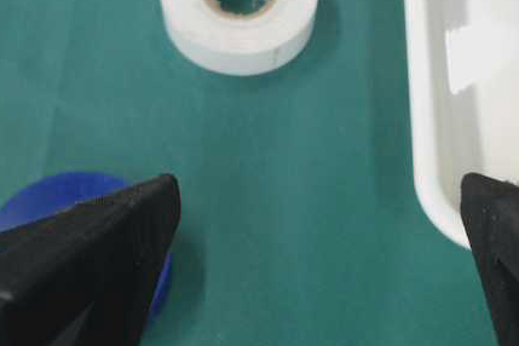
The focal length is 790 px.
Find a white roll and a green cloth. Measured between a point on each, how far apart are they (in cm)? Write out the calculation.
White roll: pixel (224, 40), depth ≈ 36.4 cm
Green cloth: pixel (321, 304), depth ≈ 32.7 cm
Offset in the image plane ≈ 12.4 cm
Depth offset = 36.4 - 32.7 = 3.7 cm
Total distance = √(offset in the image plane² + depth offset²) = √(12.4² + 3.7²) = 12.9 cm
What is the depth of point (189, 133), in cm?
35.8
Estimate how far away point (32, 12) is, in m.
0.38
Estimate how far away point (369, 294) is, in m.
0.33
